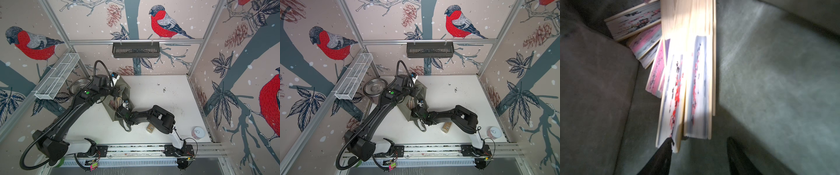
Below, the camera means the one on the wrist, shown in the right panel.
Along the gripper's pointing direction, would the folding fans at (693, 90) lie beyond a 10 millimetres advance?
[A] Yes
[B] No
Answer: A
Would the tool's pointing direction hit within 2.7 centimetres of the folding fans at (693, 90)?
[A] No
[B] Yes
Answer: A
